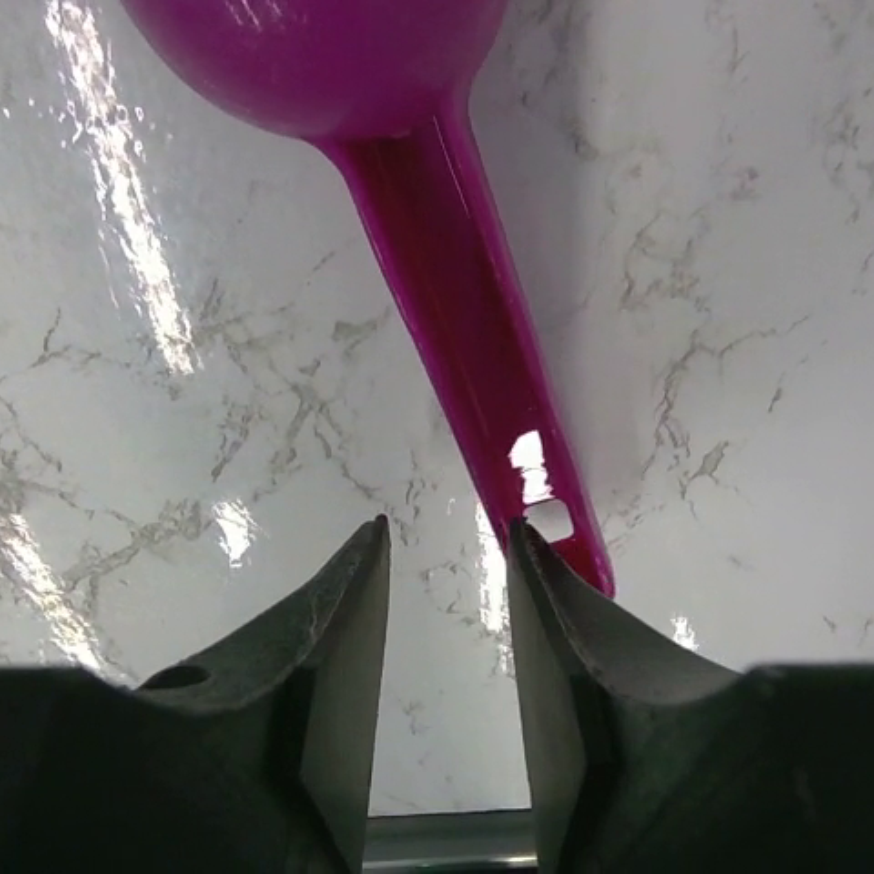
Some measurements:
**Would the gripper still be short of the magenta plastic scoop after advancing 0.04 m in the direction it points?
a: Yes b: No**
b

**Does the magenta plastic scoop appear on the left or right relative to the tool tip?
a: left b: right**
a

